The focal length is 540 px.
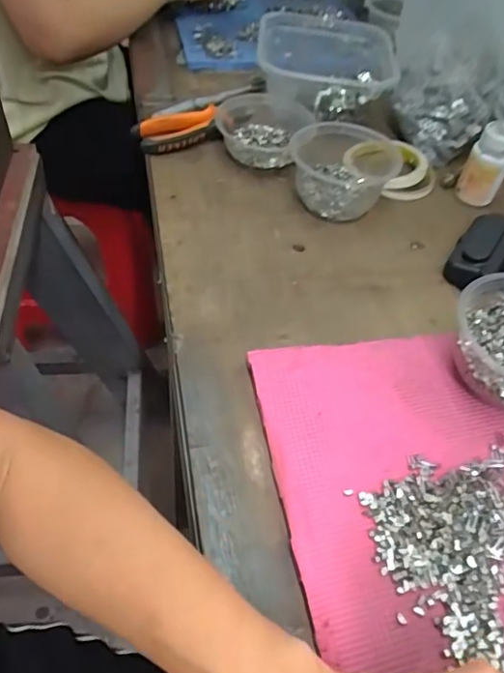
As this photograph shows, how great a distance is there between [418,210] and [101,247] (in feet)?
2.346

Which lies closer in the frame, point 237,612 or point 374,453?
point 237,612

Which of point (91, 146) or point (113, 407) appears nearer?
point (91, 146)

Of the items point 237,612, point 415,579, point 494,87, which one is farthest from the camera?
point 494,87

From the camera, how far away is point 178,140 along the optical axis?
2.013ft

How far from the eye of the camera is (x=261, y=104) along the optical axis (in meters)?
0.656

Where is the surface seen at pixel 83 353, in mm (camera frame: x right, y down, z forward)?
(-313, 31, 1000)

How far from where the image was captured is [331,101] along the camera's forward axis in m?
0.667

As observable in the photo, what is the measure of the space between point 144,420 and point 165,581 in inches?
40.12

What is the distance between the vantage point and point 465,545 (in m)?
0.354

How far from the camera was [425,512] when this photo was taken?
369 mm

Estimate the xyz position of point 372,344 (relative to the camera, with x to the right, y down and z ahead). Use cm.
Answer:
(10.3, 0.7, 46.2)

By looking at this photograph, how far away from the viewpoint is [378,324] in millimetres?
504

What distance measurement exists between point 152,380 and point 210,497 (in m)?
0.910

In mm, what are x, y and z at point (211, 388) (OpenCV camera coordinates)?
(-33, 42, 439)

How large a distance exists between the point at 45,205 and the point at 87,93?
280 mm

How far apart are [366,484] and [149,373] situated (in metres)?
0.936

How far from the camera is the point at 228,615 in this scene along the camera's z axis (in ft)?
0.872

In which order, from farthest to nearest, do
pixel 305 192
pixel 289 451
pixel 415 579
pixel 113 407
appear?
pixel 113 407, pixel 305 192, pixel 289 451, pixel 415 579

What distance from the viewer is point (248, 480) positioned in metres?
0.392

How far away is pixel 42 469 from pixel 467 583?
27.0 cm

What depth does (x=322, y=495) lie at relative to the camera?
378 mm

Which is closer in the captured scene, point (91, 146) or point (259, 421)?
point (259, 421)
